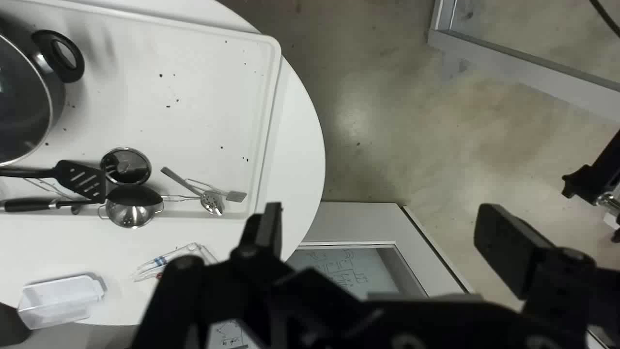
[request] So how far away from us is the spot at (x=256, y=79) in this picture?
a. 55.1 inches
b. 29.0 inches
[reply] b. 29.0 inches
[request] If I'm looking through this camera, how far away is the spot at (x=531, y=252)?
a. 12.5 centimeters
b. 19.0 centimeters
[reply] a. 12.5 centimeters
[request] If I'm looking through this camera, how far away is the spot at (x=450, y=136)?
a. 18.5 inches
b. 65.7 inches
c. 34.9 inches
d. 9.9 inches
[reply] b. 65.7 inches
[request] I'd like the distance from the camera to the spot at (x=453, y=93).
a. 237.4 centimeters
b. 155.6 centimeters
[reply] b. 155.6 centimeters
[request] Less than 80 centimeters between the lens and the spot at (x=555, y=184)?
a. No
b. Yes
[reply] a. No
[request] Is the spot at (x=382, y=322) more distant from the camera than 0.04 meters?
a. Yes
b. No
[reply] a. Yes
